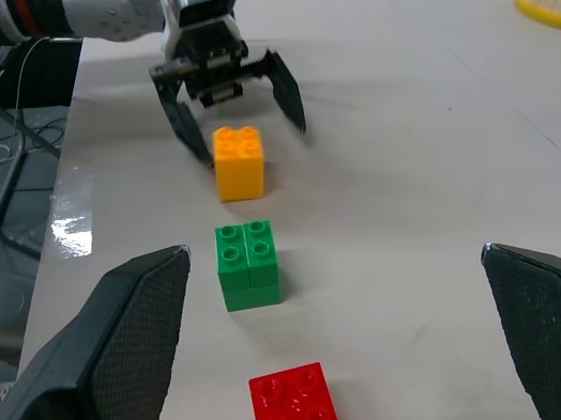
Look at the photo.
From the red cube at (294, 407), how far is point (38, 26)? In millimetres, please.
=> 330 mm
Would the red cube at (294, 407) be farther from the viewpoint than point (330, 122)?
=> no
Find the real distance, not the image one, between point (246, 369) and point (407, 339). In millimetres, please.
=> 84 mm
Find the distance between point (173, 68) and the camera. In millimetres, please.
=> 317 mm
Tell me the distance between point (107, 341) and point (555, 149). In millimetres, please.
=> 368 mm
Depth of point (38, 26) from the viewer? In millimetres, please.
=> 326 mm
